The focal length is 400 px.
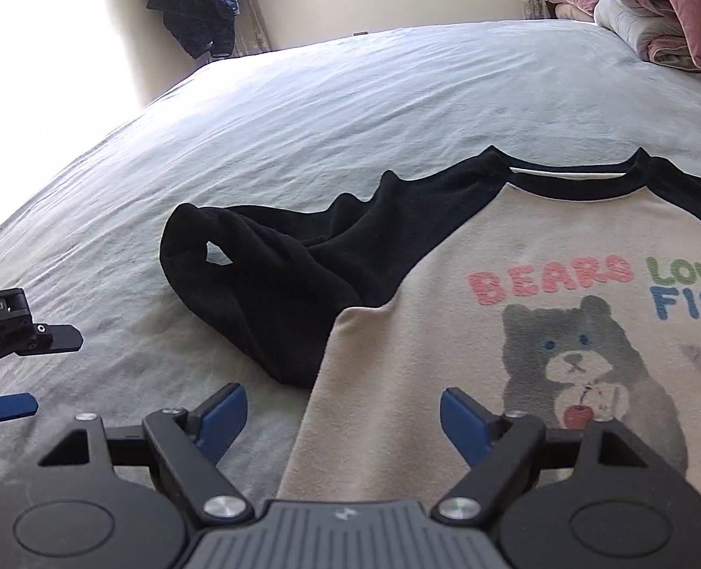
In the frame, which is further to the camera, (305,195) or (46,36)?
(46,36)

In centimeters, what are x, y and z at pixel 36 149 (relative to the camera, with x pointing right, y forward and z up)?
(-131.9, 123.5, 58.4)

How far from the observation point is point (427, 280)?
23.5cm

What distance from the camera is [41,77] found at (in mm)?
1185

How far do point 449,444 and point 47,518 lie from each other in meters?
0.153

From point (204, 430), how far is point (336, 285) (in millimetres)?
148

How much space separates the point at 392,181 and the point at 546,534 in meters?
0.300

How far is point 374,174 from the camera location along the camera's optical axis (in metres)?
0.367

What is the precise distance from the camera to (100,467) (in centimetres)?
5.9

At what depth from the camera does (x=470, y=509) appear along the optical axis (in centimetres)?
5.5

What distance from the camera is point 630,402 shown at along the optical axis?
0.486 ft

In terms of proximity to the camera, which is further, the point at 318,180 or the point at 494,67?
the point at 494,67

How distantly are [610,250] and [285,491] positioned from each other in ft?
0.785

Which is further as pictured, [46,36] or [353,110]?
[46,36]

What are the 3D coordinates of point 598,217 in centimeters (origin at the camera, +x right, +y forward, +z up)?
(17.9, 24.8, 4.9)

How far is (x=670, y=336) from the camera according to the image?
16.4 cm

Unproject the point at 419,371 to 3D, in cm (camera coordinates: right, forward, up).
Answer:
(3.4, 19.1, -4.2)

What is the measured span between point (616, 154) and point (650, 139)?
7.4 centimetres

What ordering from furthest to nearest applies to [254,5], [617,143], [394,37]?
1. [254,5]
2. [394,37]
3. [617,143]

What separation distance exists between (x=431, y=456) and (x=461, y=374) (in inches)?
1.74

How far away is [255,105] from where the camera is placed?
70.9cm

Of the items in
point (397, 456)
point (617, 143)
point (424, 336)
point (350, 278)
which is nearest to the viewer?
point (397, 456)

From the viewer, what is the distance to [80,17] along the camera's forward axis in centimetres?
129.5
